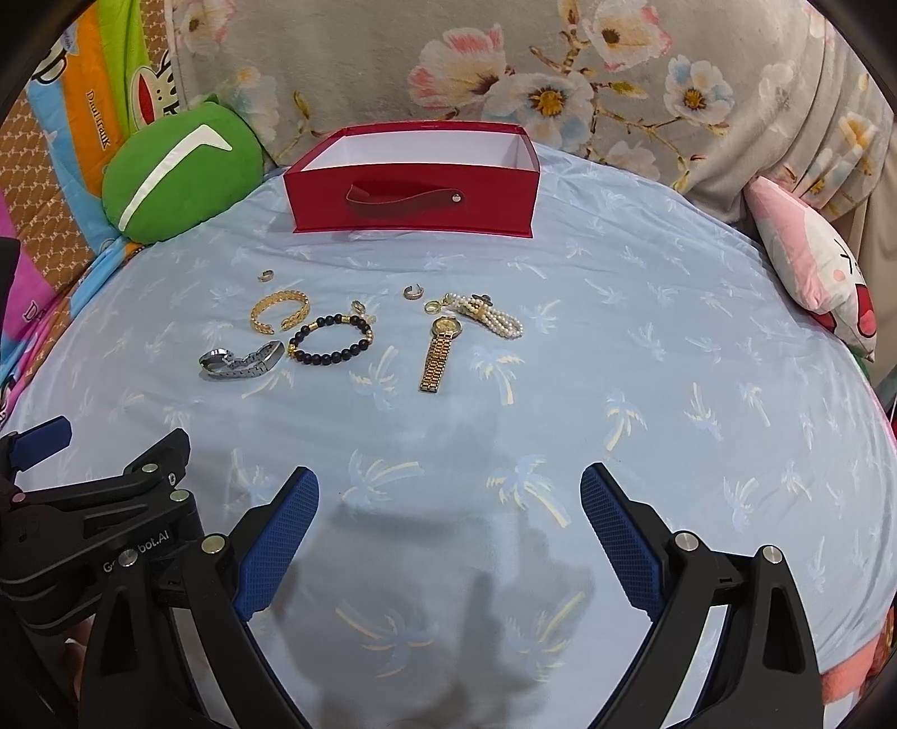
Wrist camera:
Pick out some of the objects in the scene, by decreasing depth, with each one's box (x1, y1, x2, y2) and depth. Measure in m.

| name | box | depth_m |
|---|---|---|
| red box | [284, 121, 539, 237] | 0.355 |
| gold ring | [403, 284, 424, 301] | 0.316 |
| gold bracelet | [249, 290, 310, 336] | 0.285 |
| gold wristwatch | [419, 316, 462, 393] | 0.279 |
| black bead bracelet | [287, 313, 373, 366] | 0.259 |

